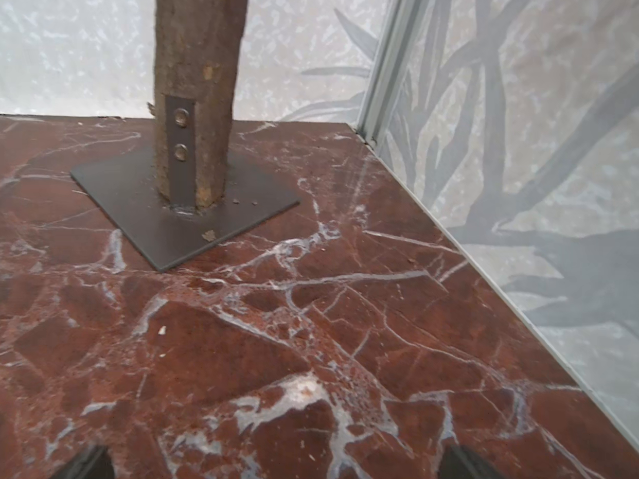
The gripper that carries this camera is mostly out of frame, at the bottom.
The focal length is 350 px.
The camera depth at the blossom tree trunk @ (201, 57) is 0.218 meters.
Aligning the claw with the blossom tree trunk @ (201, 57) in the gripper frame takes 0.049 meters to the left and 0.097 meters up.
